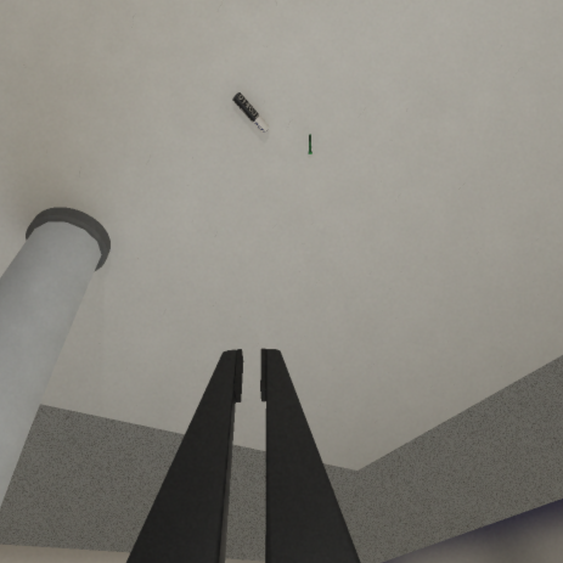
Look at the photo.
how about the battery located at (251, 112), is it farther than 17 centimetres from the camera
(Y/N)
Y
Report the depth value at the spot at pixel (405, 78). No need to be exact. Tell me briefly.
About 37 centimetres.
Depth of the spot at pixel (500, 272) from the viewer? No need to be exact. Tell me briefly.
About 57 centimetres from the camera.
